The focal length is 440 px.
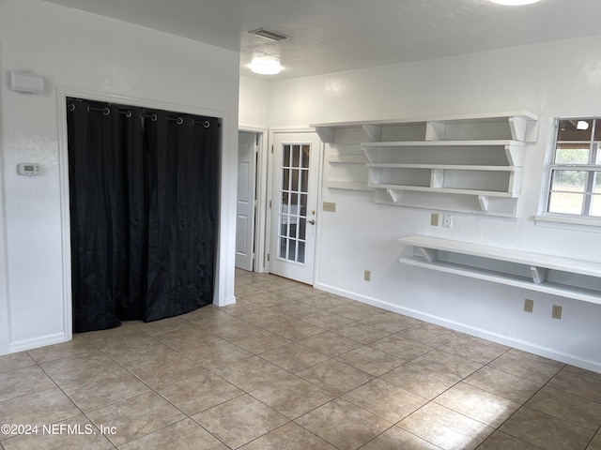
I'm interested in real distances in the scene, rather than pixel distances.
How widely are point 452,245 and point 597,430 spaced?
5.76 feet

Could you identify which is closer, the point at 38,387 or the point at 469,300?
the point at 38,387

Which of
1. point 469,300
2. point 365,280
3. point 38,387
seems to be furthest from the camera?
point 365,280

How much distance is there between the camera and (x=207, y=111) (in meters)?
4.25

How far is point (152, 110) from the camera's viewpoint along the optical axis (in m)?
3.91

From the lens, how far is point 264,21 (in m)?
3.39

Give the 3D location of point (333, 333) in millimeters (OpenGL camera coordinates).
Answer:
(306, -996, -4047)

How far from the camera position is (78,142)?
3.49 meters

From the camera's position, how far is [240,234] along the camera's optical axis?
6336 mm

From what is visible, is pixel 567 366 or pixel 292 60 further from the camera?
pixel 292 60

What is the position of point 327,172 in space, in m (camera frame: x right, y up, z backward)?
(0.32, 0.63, -5.29)

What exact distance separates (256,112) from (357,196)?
1.87 m

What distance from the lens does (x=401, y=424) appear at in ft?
8.61

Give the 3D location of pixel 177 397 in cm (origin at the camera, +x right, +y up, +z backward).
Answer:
(-78, -110, -281)

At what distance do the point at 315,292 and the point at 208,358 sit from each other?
219cm

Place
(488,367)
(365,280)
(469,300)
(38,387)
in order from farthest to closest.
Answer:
1. (365,280)
2. (469,300)
3. (488,367)
4. (38,387)

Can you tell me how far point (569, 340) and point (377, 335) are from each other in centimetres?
156

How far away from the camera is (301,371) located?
3.24m

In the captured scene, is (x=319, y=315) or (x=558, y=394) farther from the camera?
(x=319, y=315)

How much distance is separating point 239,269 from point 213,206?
2.04m

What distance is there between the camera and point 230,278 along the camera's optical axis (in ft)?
15.4

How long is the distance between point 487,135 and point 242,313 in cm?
287

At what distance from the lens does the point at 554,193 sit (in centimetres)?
366
